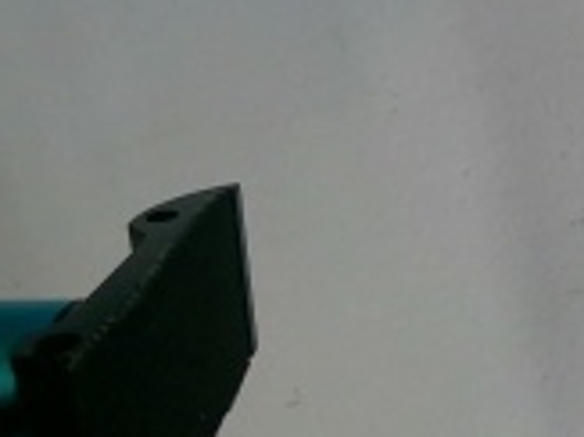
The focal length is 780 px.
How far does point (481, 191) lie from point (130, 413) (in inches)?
8.57

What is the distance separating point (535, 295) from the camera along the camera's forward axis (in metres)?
0.286

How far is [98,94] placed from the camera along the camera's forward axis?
28.8cm

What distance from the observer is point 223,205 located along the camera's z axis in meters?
0.105

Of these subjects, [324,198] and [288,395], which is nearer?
[324,198]

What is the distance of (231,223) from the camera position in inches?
4.22

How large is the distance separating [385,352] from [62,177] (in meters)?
0.132

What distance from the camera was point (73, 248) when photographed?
1.003ft

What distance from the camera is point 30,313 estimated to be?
3.32 inches

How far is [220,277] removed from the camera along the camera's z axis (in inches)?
3.97

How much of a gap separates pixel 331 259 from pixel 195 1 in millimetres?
102

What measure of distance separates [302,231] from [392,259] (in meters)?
0.034

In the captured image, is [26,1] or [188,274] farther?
[26,1]

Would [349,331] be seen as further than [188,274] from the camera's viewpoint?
Yes

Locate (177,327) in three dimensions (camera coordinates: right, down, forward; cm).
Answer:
(-1.2, 1.2, 8.9)

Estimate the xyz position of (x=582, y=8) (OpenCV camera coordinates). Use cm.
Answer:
(10.0, -7.3, 25.4)

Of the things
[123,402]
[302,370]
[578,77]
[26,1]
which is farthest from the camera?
[302,370]

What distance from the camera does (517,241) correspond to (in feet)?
0.923

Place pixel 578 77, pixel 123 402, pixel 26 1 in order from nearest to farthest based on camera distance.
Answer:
pixel 123 402, pixel 578 77, pixel 26 1

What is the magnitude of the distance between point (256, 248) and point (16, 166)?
0.286 feet

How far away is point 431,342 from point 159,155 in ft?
0.397

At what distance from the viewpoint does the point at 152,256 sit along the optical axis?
87mm

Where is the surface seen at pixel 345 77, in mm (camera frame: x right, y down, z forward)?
(19, -49, 273)
